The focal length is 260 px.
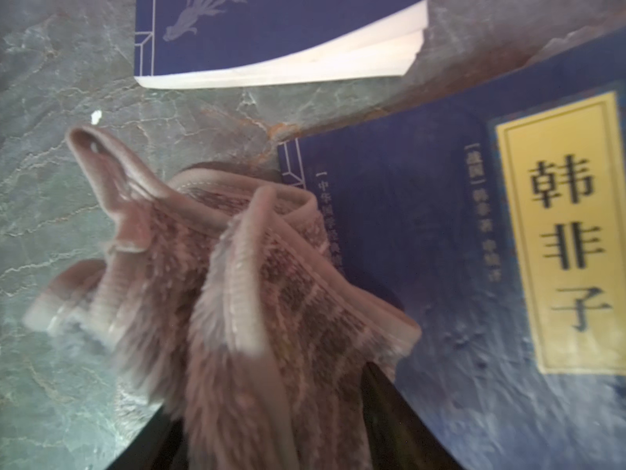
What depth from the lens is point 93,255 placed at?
12.1 cm

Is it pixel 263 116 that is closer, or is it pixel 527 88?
pixel 527 88

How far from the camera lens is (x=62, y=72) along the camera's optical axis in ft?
0.405

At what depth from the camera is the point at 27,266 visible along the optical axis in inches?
4.65

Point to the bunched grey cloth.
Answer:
[237,284]

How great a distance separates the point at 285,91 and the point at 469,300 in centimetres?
12.0

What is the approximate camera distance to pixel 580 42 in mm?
139

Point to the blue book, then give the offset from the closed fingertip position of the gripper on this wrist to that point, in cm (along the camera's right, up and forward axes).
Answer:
[441,264], offset (6.1, 3.8, 1.8)

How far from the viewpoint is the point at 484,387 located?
0.113 meters

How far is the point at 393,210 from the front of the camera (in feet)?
0.376

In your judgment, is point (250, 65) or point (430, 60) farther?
point (430, 60)

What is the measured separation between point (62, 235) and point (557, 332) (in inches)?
8.67

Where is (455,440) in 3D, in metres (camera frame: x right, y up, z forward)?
(0.056, -0.077, 0.115)

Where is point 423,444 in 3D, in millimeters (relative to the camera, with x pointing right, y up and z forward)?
(25, -45, 65)

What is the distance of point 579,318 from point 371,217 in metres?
0.080

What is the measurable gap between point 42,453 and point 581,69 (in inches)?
10.53

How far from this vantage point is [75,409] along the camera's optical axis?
0.116 metres

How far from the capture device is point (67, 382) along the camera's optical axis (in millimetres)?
117
